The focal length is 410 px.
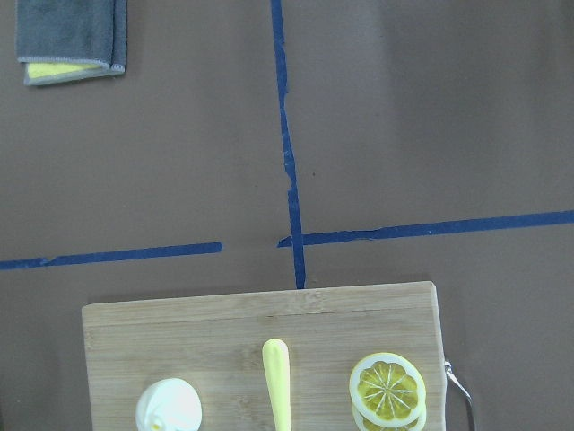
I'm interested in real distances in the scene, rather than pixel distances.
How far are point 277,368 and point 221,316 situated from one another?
6.7 cm

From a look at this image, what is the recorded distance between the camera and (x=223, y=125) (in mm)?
387

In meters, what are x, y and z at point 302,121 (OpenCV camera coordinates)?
(0.013, -0.082, 0.369)

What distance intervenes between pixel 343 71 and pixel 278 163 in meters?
0.098

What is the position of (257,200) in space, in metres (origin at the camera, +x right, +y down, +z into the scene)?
(-0.028, -0.012, 0.380)

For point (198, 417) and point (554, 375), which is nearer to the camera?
point (554, 375)

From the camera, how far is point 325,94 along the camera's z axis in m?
0.365

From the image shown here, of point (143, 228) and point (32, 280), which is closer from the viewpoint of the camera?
point (143, 228)

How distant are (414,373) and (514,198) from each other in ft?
0.522

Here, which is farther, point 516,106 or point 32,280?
point 32,280

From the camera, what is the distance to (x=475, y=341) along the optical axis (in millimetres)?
337

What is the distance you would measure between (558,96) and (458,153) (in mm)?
84

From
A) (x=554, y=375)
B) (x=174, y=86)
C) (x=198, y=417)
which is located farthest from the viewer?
(x=174, y=86)

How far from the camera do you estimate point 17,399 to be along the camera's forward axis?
0.444m

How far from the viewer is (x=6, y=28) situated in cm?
44.4

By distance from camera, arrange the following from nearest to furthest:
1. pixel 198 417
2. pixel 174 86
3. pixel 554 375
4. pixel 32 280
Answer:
pixel 554 375, pixel 198 417, pixel 174 86, pixel 32 280

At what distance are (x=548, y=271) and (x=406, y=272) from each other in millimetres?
107

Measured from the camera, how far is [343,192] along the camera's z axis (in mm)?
362

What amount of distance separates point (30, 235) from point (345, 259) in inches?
13.12

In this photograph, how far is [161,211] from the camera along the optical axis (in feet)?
1.322

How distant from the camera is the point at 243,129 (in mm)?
383

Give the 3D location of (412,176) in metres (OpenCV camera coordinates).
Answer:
(0.104, -0.032, 0.348)

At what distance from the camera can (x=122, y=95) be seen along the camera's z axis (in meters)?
0.412
